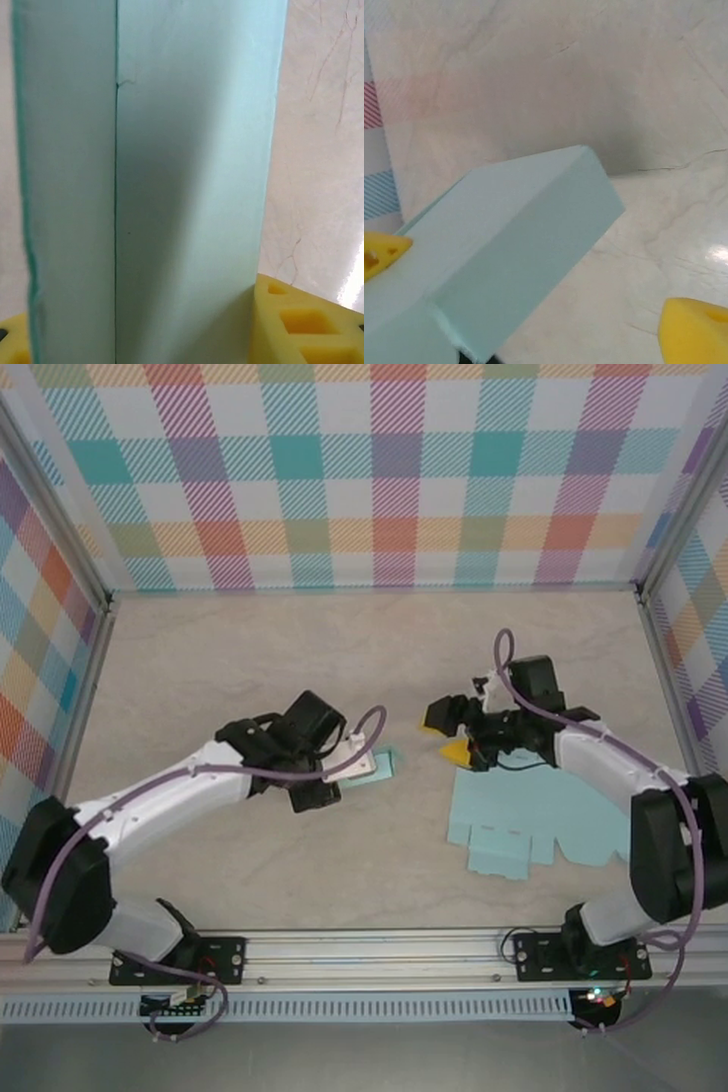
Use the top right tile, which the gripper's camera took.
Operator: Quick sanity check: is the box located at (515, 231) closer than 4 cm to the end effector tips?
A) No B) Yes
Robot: A
